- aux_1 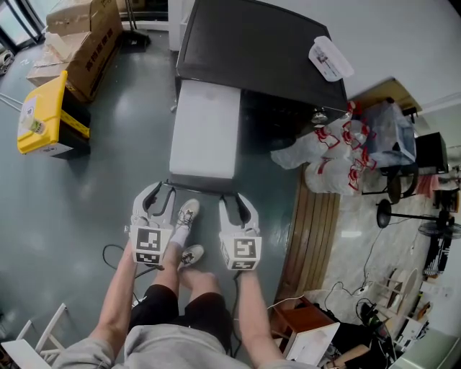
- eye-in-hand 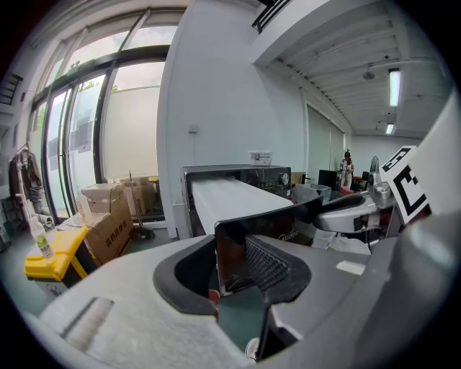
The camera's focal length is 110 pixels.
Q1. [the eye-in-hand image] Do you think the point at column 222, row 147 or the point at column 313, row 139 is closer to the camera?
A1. the point at column 222, row 147

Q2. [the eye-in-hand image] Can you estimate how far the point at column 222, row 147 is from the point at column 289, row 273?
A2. ~122.3 centimeters

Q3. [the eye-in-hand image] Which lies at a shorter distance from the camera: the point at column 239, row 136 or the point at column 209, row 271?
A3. the point at column 209, row 271

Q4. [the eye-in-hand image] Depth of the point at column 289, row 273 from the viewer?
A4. ~4.9 centimeters

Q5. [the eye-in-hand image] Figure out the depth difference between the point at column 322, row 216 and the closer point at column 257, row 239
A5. ~5.3 centimeters

